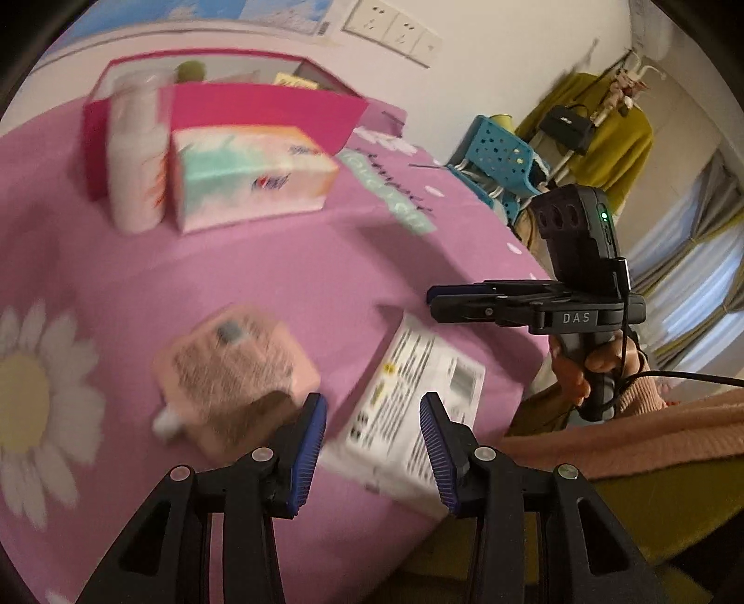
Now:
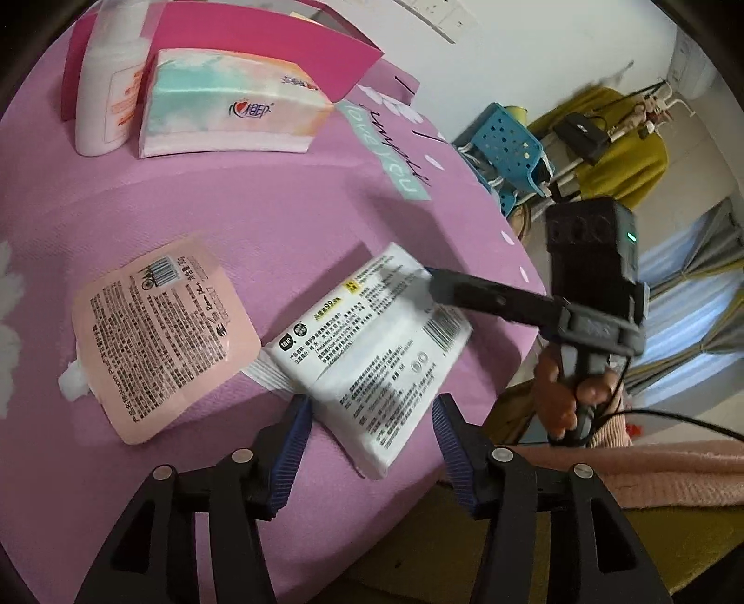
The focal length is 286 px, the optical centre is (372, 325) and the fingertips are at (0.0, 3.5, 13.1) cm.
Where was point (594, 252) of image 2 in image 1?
[575, 237]
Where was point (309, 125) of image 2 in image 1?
[321, 187]
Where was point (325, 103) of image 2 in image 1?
[331, 166]
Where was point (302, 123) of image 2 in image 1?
[315, 186]
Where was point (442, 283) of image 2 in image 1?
[436, 308]
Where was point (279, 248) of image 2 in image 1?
[320, 298]
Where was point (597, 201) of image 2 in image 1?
[565, 189]
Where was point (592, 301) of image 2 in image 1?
[584, 286]
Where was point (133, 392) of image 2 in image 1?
[224, 427]
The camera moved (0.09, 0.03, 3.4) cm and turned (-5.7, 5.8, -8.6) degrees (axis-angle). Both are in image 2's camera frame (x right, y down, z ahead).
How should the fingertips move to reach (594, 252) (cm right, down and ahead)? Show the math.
Same point in image 1: (575, 237)
Lens distortion: too large to triangulate
Depth ≈ 15.0 cm
Right of the camera ≈ 15.5 cm
Down from the camera ≈ -5.1 cm
From the fingertips = (right, down, depth) - fingertips = (15.5, -5.1, 15.0) - (0.0, 3.5, 13.1) = (15.5, -8.6, 1.9) cm
Between the fingers? no
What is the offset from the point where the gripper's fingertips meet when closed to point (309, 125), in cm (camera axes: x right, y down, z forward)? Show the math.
Same point in image 1: (321, 187)
Lens distortion: too large to triangulate
Depth ≈ 15.9 cm
Right of the camera ≈ -4.3 cm
Down from the camera ≈ -13.8 cm
From the fingertips = (right, down, depth) - fingertips = (-4.3, -13.8, 15.9) - (0.0, 3.5, 13.1) = (-4.3, -17.3, 2.8) cm
Between the fingers? no
